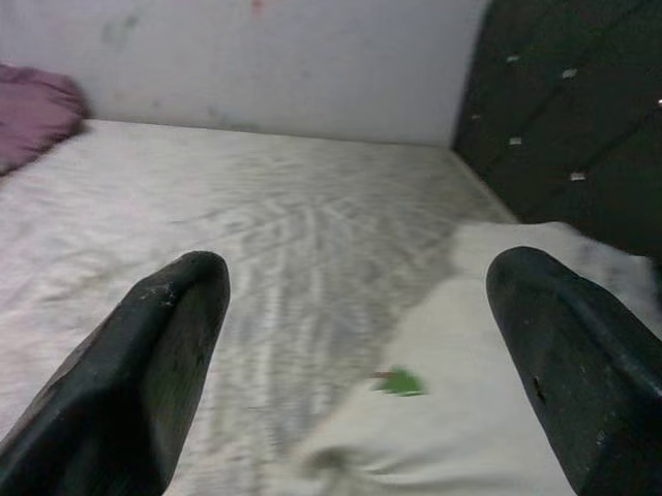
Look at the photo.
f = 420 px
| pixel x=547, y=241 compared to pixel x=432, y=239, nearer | pixel x=547, y=241 |
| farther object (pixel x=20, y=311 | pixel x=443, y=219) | pixel x=443, y=219 |
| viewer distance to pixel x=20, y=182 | 36.3 in |
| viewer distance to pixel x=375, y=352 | 23.6 in |
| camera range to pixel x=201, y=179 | 40.6 in |
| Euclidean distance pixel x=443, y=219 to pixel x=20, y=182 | 37.3 in |
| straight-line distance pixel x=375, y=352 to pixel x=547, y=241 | 11.7 in |
